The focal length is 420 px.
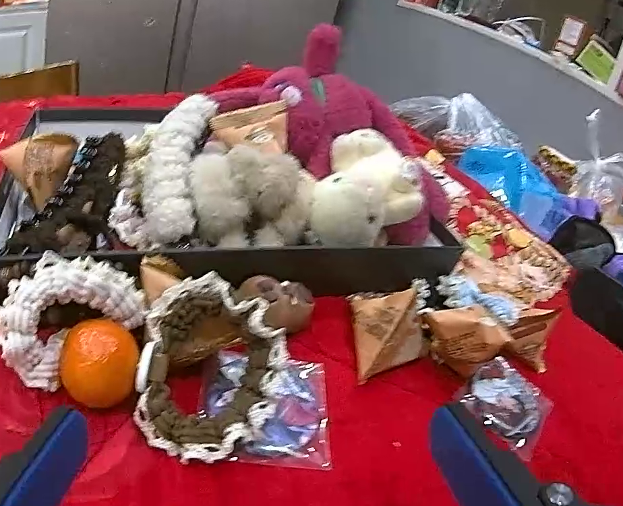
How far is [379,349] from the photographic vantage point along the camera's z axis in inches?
8.50

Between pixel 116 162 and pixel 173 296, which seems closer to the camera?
pixel 173 296

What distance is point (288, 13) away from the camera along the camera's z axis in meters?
1.174

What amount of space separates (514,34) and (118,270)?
992 mm

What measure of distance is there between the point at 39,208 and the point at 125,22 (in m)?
1.067

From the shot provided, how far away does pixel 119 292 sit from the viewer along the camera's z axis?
0.164 meters

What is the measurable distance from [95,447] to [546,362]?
0.307 meters

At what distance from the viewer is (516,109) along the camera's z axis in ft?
2.607

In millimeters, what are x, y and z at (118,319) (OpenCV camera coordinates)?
(-84, 29, 166)

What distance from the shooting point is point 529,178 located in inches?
17.84

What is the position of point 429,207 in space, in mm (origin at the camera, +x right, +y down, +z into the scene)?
(103, -41, 350)

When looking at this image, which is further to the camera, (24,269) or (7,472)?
(24,269)

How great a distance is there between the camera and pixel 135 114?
337 millimetres

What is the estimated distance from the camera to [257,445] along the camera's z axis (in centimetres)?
16.5

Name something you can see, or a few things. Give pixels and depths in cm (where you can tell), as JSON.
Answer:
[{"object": "magenta plush", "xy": [338, 106], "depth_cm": 30.5}, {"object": "black tray", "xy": [217, 265]}]

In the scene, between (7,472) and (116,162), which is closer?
(7,472)

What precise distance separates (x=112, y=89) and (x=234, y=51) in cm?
39.6

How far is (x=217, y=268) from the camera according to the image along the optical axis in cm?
21.2
